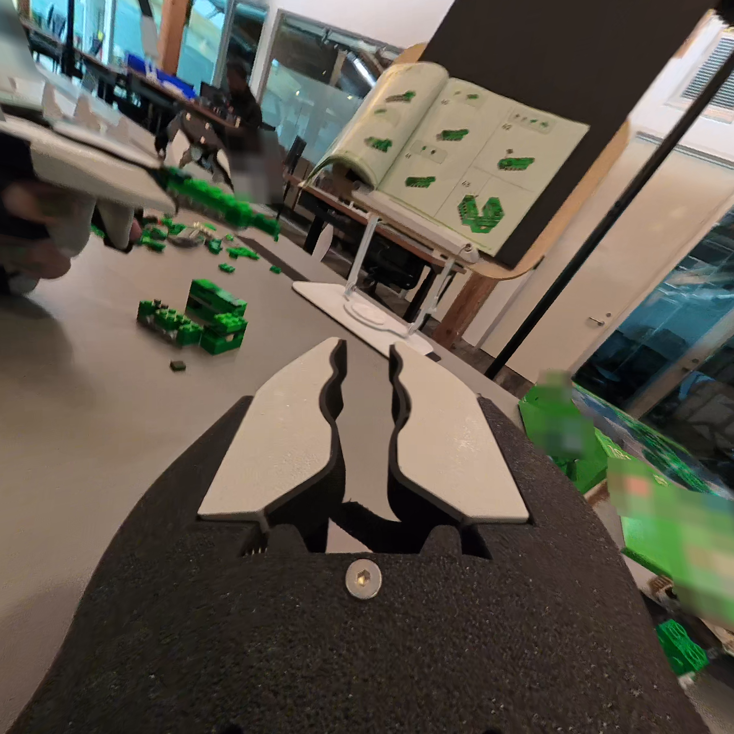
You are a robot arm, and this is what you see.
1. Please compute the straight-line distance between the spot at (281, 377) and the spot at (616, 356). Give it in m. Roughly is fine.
About 4.19 m.
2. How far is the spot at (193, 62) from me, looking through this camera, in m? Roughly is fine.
About 4.74 m.
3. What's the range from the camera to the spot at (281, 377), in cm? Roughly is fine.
About 10 cm.
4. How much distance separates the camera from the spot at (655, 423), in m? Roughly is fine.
About 2.65 m.
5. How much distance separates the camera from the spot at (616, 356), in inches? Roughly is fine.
About 130 in.
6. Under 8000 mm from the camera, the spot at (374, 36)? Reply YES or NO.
YES.
